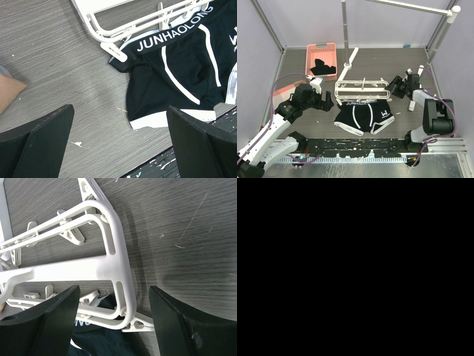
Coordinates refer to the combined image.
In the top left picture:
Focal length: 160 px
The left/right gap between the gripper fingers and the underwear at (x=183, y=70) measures 13.0 centimeters to the right.
